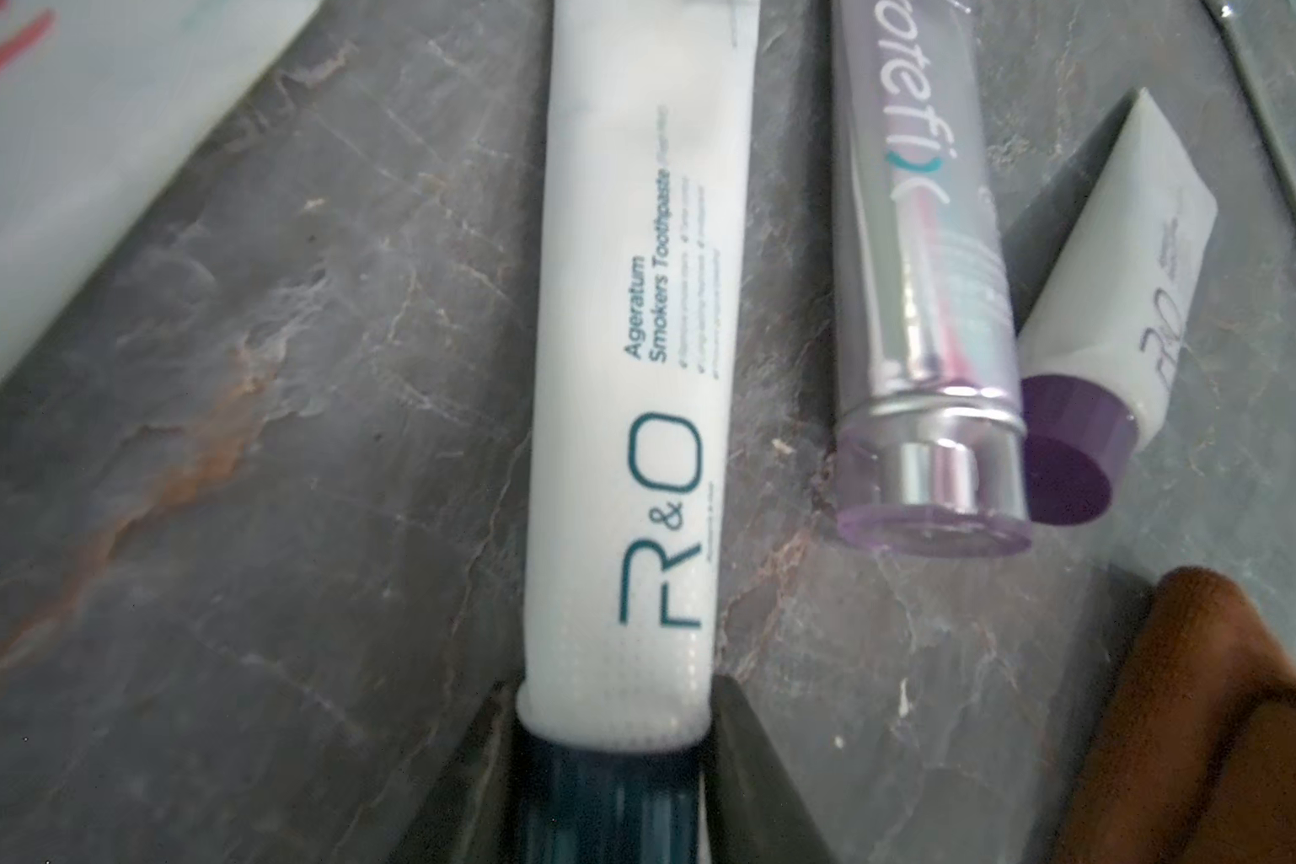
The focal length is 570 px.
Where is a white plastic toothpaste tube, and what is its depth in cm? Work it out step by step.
Location: (623, 348)
Endpoints: (533, 416), (729, 424)
Size in pixels = sqrt((729 - 533)^2 + (424 - 416)^2) = 196 px
Actual size: about 3.2 cm
Depth = focal length * actual size / size in pixels = 570 * 3.2 / 196 = 9.3 cm
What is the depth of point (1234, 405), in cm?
18.9
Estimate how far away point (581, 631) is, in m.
0.08
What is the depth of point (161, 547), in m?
0.08
